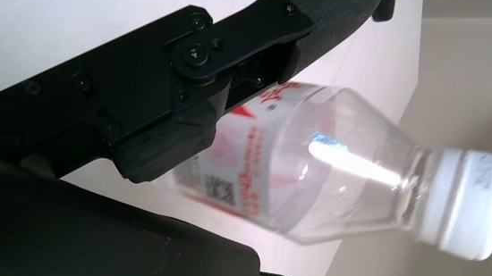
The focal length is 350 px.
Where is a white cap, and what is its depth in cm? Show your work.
Position in the image: (470, 196)
Endpoints: (454, 253), (482, 152)
Apparent span = sqrt((482 - 454)^2 + (253 - 152)^2) = 105 px
True span: about 3.1 cm
Distance = focal length * true span / apparent span = 350 * 3.1 / 105 = 10.3 cm
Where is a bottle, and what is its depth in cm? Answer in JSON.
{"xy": [305, 162], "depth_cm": 11.1}
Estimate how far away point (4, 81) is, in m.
0.141
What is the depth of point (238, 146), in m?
0.117
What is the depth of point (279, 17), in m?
0.085
